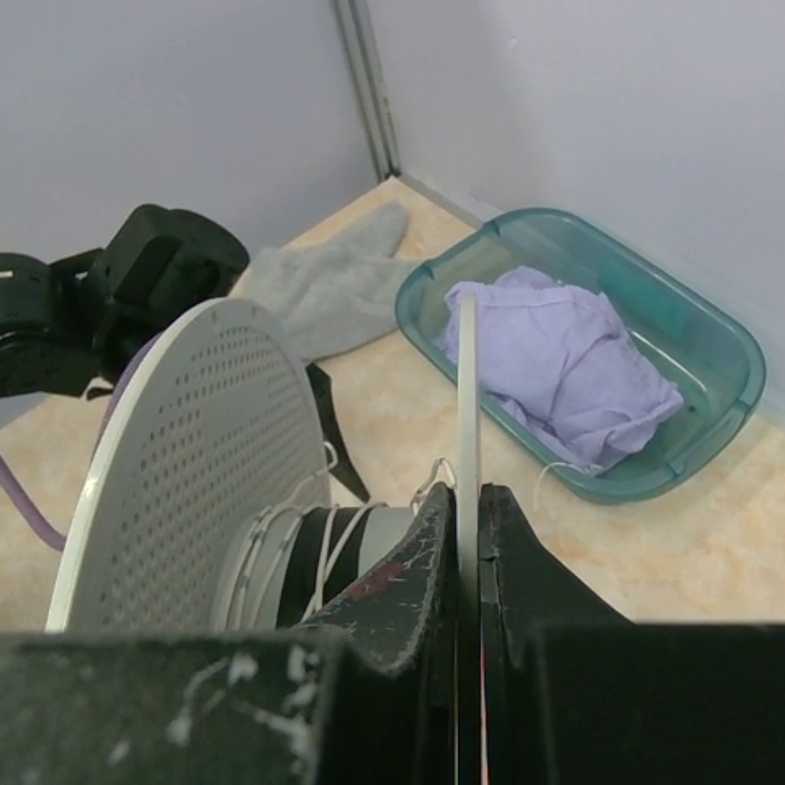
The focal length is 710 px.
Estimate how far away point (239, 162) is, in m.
0.892
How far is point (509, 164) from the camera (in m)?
0.857
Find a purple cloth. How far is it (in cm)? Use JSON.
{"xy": [566, 375], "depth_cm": 68.9}
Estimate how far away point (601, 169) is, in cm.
74.5
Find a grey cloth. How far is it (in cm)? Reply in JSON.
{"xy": [326, 285], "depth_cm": 86.9}
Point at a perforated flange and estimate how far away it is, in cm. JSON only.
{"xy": [210, 448], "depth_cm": 16.2}
